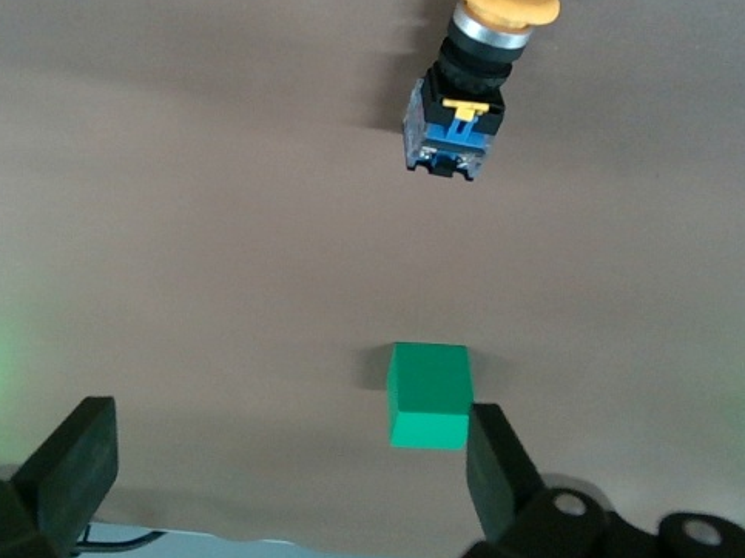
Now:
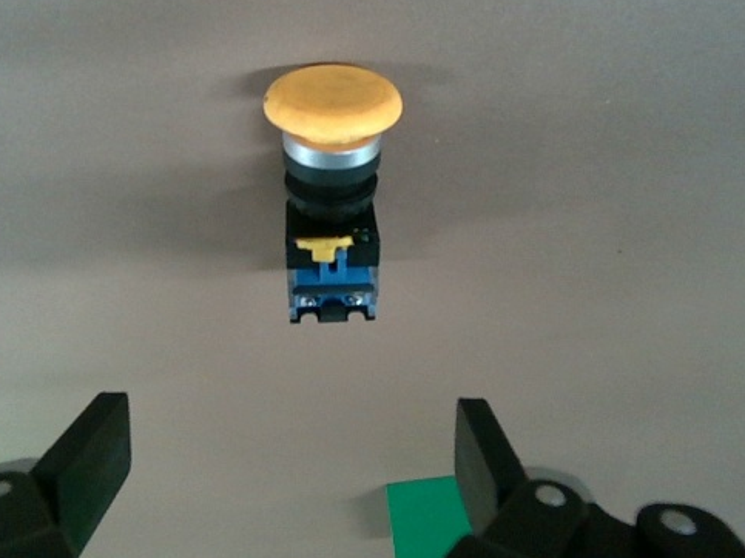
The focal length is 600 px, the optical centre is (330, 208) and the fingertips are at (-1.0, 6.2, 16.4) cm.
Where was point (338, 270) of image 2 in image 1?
[463, 132]
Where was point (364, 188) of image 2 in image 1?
[506, 69]
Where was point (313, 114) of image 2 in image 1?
out of view
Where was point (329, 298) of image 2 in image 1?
[443, 155]
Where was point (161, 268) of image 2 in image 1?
[292, 108]
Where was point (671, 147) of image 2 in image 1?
[729, 96]
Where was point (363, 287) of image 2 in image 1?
[475, 151]
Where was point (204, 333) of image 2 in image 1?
[304, 173]
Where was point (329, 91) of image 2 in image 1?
out of view
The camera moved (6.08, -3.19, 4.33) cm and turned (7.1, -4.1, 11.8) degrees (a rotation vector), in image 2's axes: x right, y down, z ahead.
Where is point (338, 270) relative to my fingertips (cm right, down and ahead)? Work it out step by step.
Match in image 1: (463, 132)
Lens distortion: small
Corrected for the turn = (463, 132) rotated by (-7.1, 4.1, -11.8) degrees = (496, 175)
Shift in x = 496 − 338 = 158 px
Pixels from centre = 496 − 330 = 166 px
Depth = (focal length × move right − pixels from centre × move ahead) / shift = (600 × 6.08 − 166 × 4.33) / 158 = (3648 − 718.78) / 158 = 2929.22 / 158 = 18.5 cm
Right of the camera = (x − centre x) × depth / focal length = (338 − 330) × 18.5 / 600 = 0.2 cm
Down from the camera = (y − centre y) × depth / focal length = (270 − 208) × 18.5 / 600 = 1.9 cm
Offset = (right, down, depth) − fingertips = (0.2, 1.9, 18.5) − (-1.0, 6.2, 16.4) = (1.2, -4.3, 2.1) cm
Between the fingers? no
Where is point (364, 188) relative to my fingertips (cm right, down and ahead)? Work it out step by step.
Match in image 1: (506, 69)
Lens distortion: small
Corrected for the turn = (506, 69) rotated by (-7.1, 4.1, -11.8) degrees = (524, 106)
Shift in x = 524 − 364 = 160 px
Pixels from centre = 524 − 330 = 194 px
Depth = (focal length × move right − pixels from centre × move ahead) / shift = (600 × 6.08 − 194 × 4.33) / 160 = (3648 − 840.02) / 160 = 2807.98 / 160 = 17.5 cm
Right of the camera = (x − centre x) × depth / focal length = (364 − 330) × 17.5 / 600 = 1.0 cm
Down from the camera = (y − centre y) × depth / focal length = (188 − 208) × 17.5 / 600 = -0.6 cm
Offset = (right, down, depth) − fingertips = (1.0, -0.6, 17.5) − (-1.0, 6.2, 16.4) = (2.0, -6.8, 1.1) cm
Between the fingers? no
